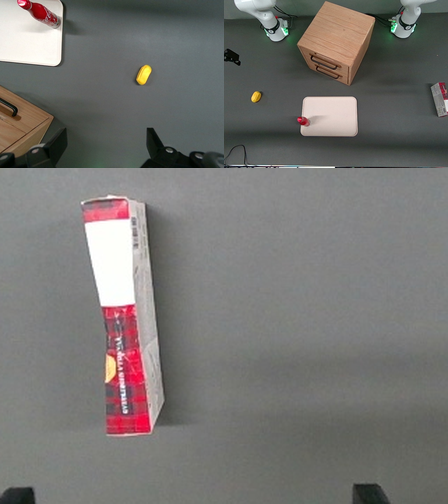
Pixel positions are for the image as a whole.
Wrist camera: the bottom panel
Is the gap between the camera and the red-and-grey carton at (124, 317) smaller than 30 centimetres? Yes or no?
no
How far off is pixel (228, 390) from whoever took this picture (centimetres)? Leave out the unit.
55
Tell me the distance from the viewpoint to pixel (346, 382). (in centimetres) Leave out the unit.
55
